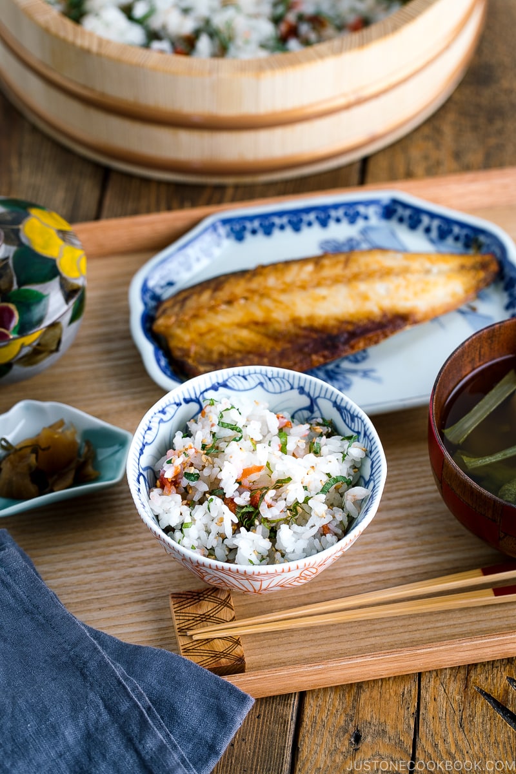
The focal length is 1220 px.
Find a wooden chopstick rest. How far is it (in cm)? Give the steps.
Pixel: (210, 645)
Endpoints: (187, 591), (231, 674)
Apparent size = √((231 − 187)² + (674 − 591)²) = 94 px
Actual size ≈ 4.3 cm
Distance = focal length × actual size ÷ apparent size = 1220 × 4.3 ÷ 94 = 55.8 cm
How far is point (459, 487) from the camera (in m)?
0.551
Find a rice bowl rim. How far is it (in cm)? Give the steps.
Pixel: (258, 567)
Endpoints: (126, 467), (386, 476)
Apparent size = √((386 − 126)² + (476 − 467)²) = 260 px
Actual size ≈ 11.6 cm
Distance = focal length × actual size ÷ apparent size = 1220 × 11.6 ÷ 260 = 54.4 cm
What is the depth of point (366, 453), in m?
0.565
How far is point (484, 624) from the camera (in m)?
0.571
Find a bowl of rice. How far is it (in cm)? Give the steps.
Pixel: (257, 476)
Endpoints: (127, 472), (384, 479)
Apparent size = √((384 − 127)² + (479 − 472)²) = 257 px
Actual size ≈ 11.7 cm
Distance = focal length × actual size ÷ apparent size = 1220 × 11.7 ÷ 257 = 55.5 cm
